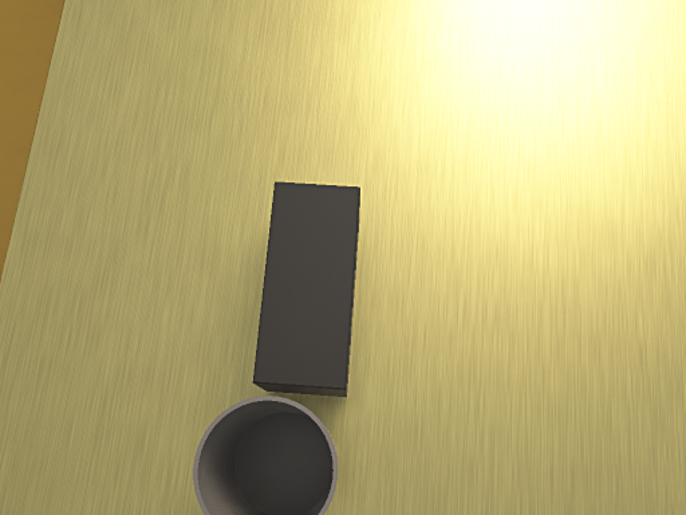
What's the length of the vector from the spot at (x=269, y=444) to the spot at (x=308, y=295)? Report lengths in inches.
3.6 inches.
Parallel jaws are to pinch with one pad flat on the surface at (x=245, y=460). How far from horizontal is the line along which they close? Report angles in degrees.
90°.
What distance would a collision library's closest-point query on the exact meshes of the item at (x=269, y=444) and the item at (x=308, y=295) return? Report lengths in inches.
0.3 inches.
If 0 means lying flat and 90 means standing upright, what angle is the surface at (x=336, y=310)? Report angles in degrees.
0°.
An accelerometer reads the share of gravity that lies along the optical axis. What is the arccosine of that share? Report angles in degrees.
16°.
